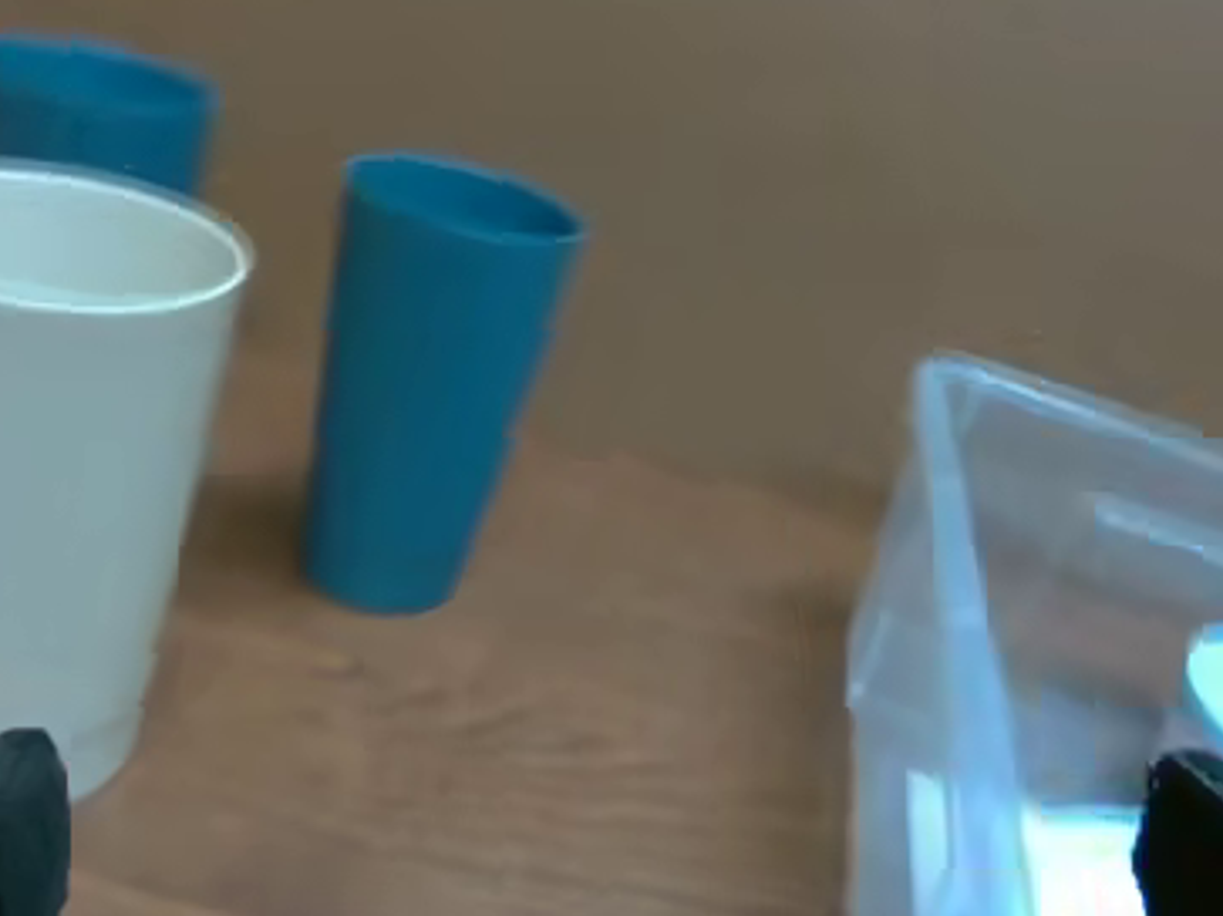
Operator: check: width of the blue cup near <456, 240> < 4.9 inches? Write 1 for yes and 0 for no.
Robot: 1
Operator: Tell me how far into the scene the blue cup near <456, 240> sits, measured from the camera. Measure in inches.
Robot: The blue cup near <456, 240> sits about 14.3 inches away.
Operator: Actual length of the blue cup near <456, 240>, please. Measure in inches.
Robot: Maybe 7.0 inches.
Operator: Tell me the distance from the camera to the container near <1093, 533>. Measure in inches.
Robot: Around 19.6 inches.
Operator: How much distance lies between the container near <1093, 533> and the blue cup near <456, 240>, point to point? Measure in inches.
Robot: 12.7 inches
